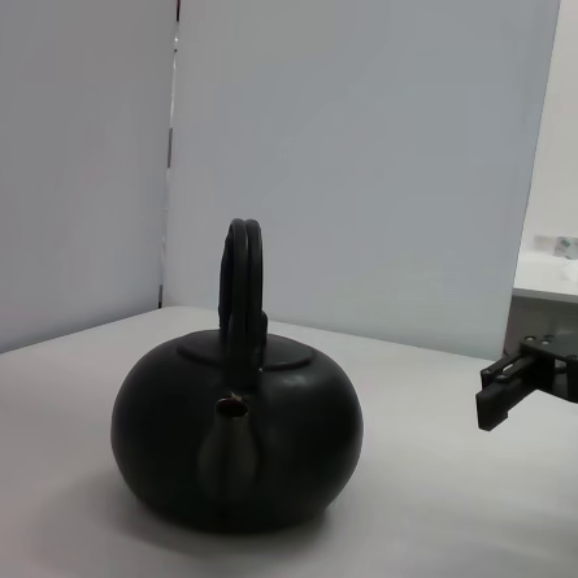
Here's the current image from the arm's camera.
At its longest, the handle at (243, 321) measures roughly 8.5 centimetres.
Looking through the camera, the spout at (227, 457) is about 35.9 centimetres away.
The depth of the handle at (243, 321) is 37.4 centimetres.
Measured point to point, the teapot at (237, 421) and the handle at (243, 321) are 5.8 centimetres apart.
